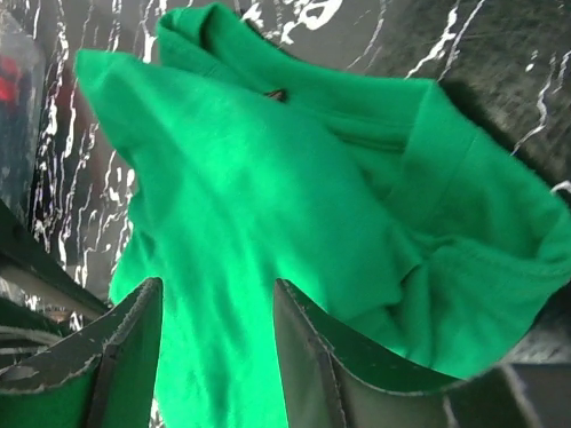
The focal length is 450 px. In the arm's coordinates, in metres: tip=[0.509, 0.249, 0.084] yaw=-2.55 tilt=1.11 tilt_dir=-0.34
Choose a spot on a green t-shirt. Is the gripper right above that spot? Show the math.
Green t-shirt: pixel (358, 190)
Spot straight below the gripper: (295, 274)
Error right in the image ≈ 0.016 m
Error up in the image ≈ 0.031 m
Image right, in the arm's axes = (cos(yaw), sin(yaw)) = (cos(-2.55), sin(-2.55)) = (-0.830, -0.558)
Image up, in the arm's axes = (-sin(yaw), cos(yaw)) = (0.558, -0.830)
Move = error right · image right + error up · image up = 0.016 · (-0.830, -0.558) + 0.031 · (0.558, -0.830) = (0.004, -0.035) m
Target = tip + move = (0.509, 0.249) + (0.004, -0.035) = (0.513, 0.214) m
Length of the move = √(0.004² + (-0.035)²) = 0.035 m
Lined up (within 0.02 m)? 0.035 ≥ 0.02, so no
